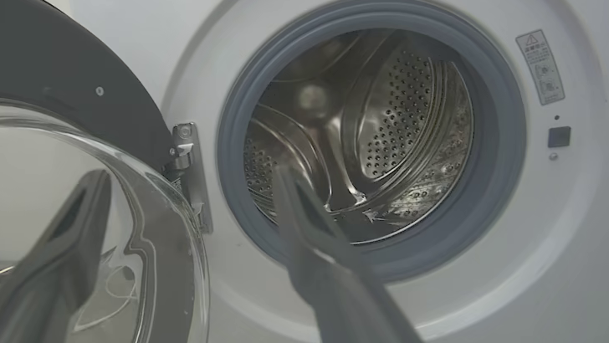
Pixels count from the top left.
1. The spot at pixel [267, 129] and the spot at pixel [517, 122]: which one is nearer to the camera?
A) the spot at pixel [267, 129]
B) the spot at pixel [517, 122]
B) the spot at pixel [517, 122]
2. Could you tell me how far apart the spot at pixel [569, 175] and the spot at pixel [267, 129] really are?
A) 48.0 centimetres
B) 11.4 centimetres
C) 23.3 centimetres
A) 48.0 centimetres
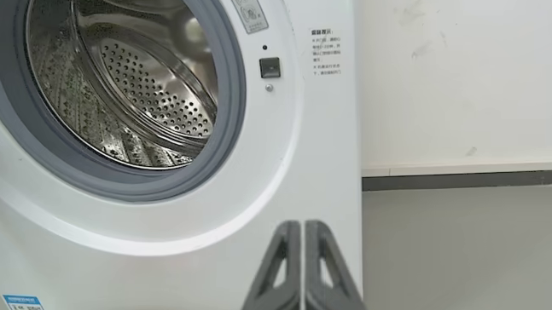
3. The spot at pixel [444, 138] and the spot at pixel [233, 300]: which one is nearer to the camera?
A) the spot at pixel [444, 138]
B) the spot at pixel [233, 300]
B) the spot at pixel [233, 300]
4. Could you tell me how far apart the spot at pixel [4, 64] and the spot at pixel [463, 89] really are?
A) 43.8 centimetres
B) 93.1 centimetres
B) 93.1 centimetres
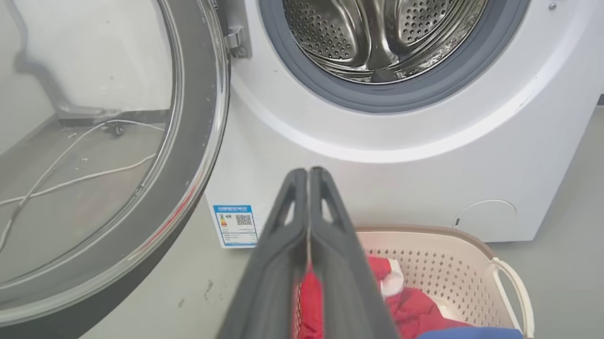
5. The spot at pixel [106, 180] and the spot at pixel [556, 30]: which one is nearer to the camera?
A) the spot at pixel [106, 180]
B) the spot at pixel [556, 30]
A) the spot at pixel [106, 180]
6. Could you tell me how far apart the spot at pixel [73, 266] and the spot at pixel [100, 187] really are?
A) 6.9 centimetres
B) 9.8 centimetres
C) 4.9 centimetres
A) 6.9 centimetres
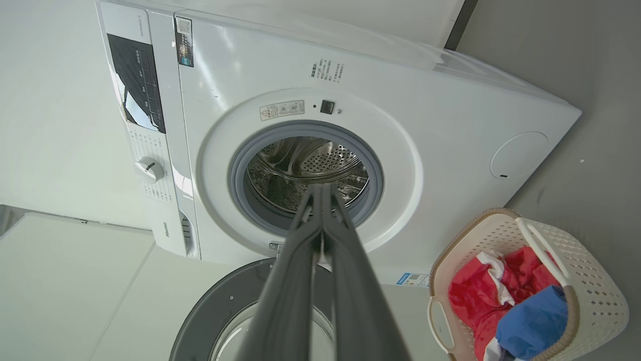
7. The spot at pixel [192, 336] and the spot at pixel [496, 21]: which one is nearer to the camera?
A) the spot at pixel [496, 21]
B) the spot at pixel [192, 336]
B) the spot at pixel [192, 336]
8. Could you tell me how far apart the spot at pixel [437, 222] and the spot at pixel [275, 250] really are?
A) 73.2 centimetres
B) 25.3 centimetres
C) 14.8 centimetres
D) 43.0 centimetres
D) 43.0 centimetres
